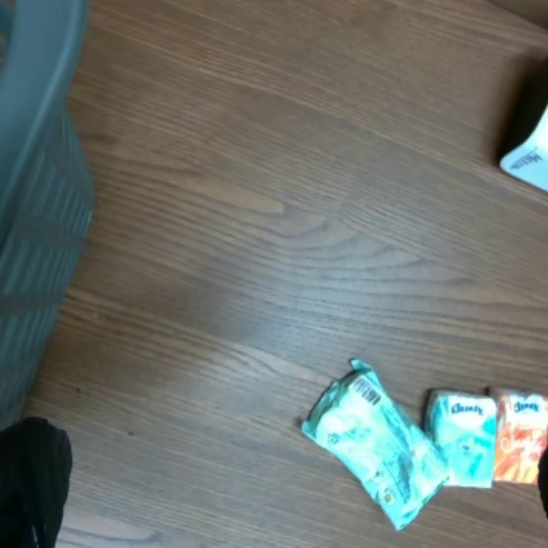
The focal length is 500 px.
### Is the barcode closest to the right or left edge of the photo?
right

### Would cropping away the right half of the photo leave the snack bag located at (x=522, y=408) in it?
no

